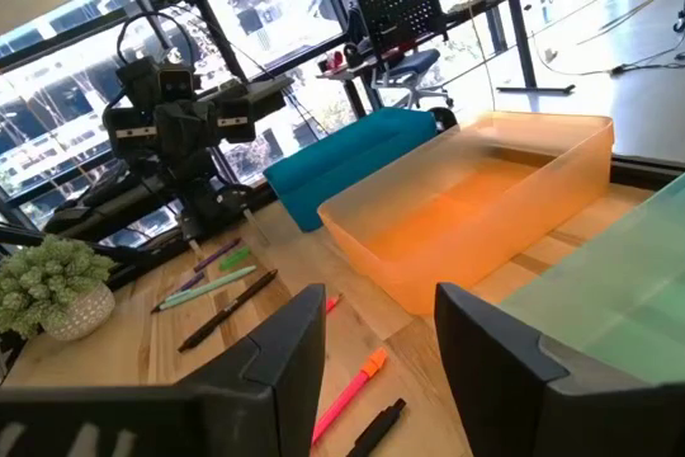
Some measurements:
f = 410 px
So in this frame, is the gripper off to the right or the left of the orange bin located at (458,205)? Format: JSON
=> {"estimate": "left"}
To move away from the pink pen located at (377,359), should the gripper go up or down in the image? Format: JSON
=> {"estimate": "up"}
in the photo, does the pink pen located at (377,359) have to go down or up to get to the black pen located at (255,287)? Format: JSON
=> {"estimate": "up"}
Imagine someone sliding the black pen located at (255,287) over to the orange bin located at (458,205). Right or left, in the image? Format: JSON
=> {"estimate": "right"}
